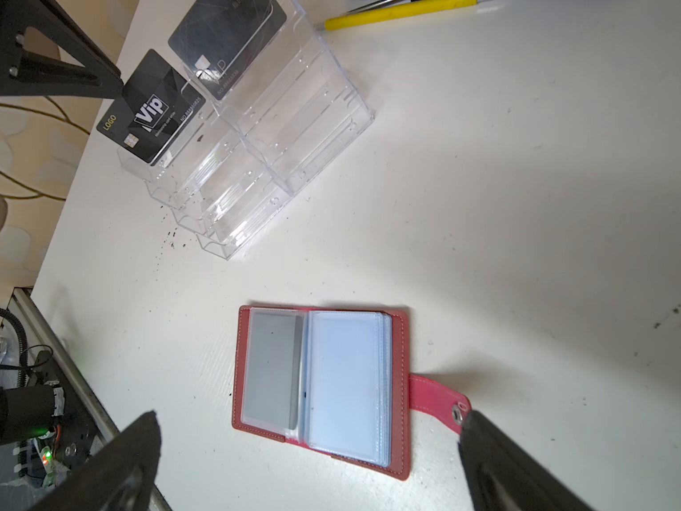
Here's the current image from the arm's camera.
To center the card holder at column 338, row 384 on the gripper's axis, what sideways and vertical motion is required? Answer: You'd move 2.4 cm to the right and 9.0 cm down.
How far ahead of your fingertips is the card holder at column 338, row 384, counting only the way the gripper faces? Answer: Approx. 10.2 cm.
